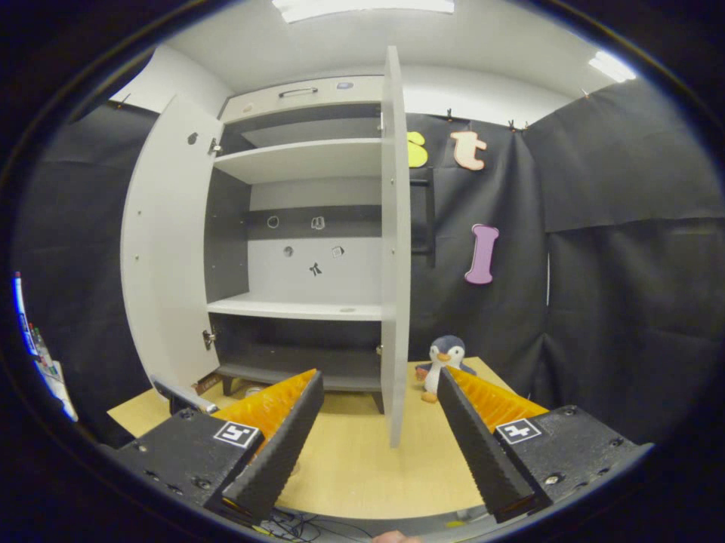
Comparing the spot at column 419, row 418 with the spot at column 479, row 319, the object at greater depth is the spot at column 479, row 319.
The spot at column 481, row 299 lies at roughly 101.0 centimetres from the camera.
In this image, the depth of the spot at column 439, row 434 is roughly 48.8 centimetres.
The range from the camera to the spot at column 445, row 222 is 101.2 centimetres.
